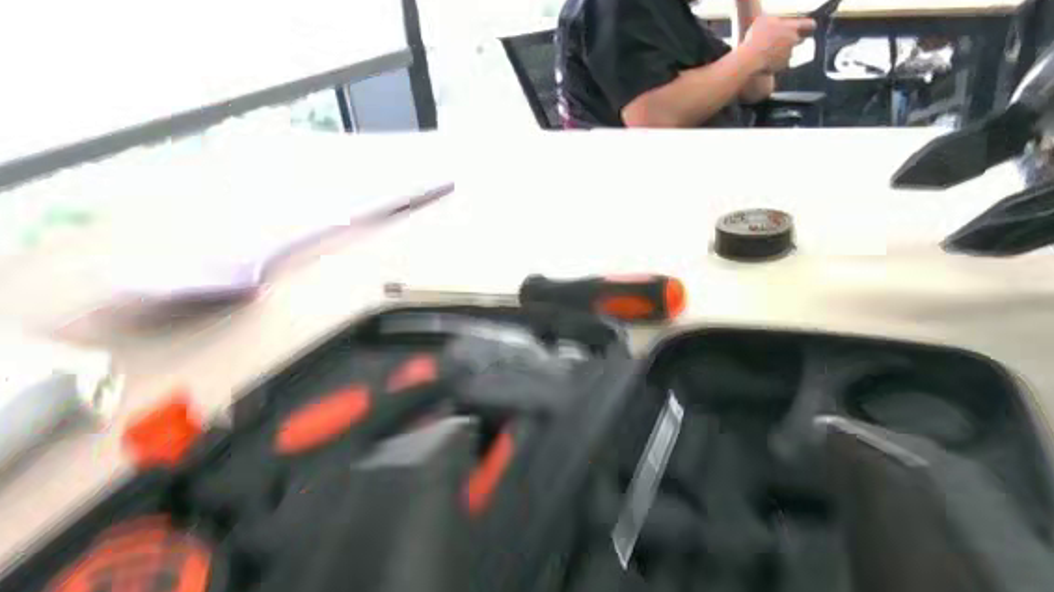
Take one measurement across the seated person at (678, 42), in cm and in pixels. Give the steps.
True size ≈ 37.4 cm
Edge pixels: (555, 42), (796, 42)
Size in pixels = 796 - 555 = 241 px
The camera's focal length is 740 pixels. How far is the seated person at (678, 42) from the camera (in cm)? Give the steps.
Distance = focal length * true size / size in pixels = 740 * 37.4 / 241 = 114.8 cm
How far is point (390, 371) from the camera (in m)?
0.308
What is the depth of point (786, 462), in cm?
23.9
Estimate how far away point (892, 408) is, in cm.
26.8
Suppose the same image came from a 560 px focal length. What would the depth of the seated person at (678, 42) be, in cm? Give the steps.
Distance = focal length * true size / size in pixels = 560 * 37.4 / 241 = 86.9 cm
